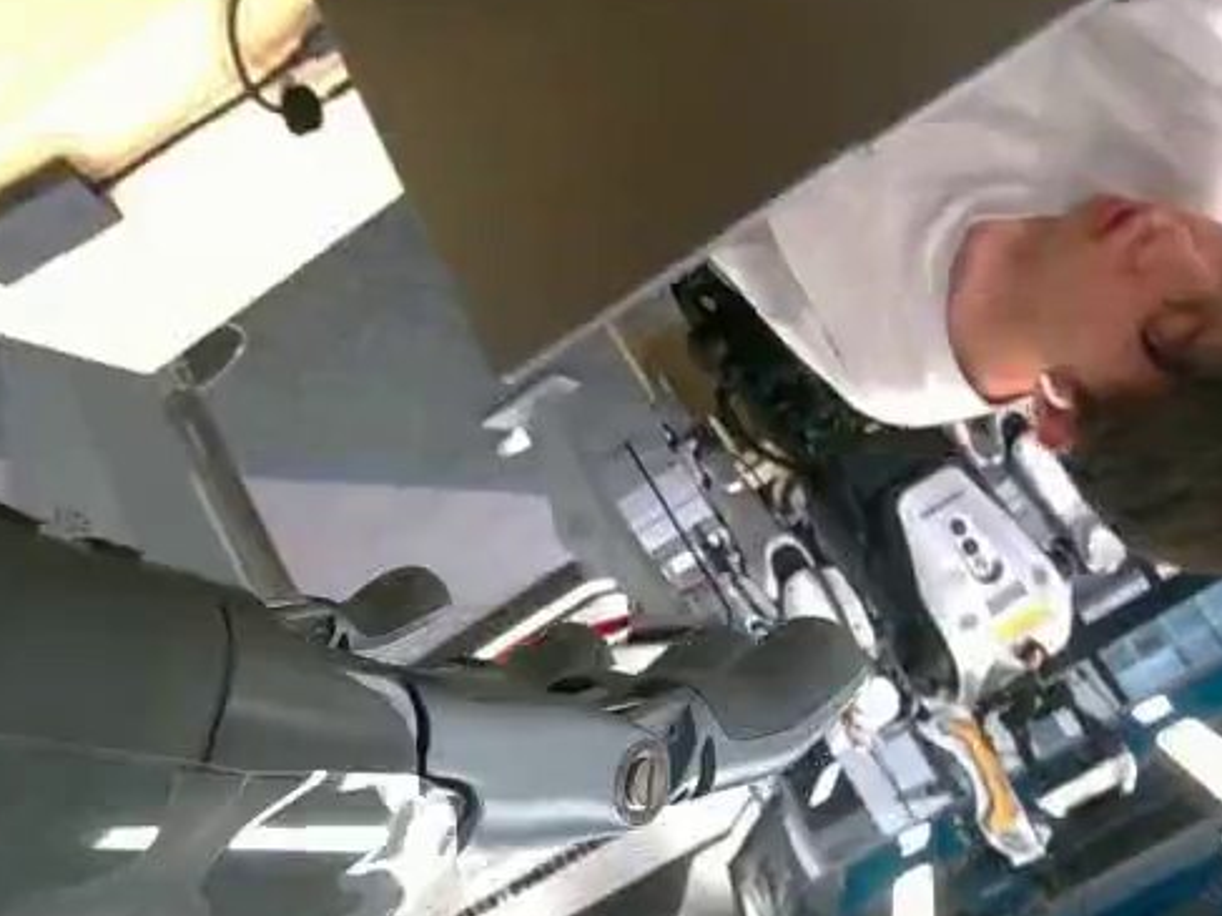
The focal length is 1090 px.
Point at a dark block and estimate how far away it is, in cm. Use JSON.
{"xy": [26, 219], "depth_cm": 51.2}
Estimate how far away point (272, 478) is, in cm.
320.1
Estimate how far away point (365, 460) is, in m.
3.47
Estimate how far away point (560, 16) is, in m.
0.39
